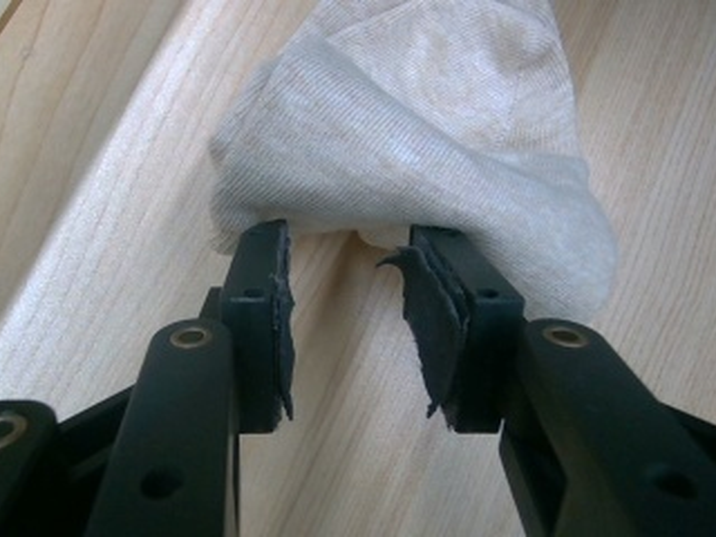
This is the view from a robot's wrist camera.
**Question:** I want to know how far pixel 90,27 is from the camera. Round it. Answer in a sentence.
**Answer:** From the lens, pixel 90,27 is about 13 centimeters away.

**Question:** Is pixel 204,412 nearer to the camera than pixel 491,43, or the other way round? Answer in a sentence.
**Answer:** Pixel 491,43 and pixel 204,412 differ in depth, and the closer of them is pixel 204,412.

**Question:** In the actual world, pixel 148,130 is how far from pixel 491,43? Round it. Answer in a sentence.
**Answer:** The actual distance between pixel 148,130 and pixel 491,43 is close to 9 centimeters.

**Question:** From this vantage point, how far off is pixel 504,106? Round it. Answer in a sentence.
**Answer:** In camera coordinates, pixel 504,106 has a depth of 11 centimeters.

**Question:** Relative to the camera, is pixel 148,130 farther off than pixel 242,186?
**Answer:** yes

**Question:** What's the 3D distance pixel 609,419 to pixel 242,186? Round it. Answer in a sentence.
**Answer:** distance from pixel 609,419 to pixel 242,186 is roughly 7 centimeters

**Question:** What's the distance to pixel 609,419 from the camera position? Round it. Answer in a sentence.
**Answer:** In this image, the depth of pixel 609,419 is roughly 6 centimeters.

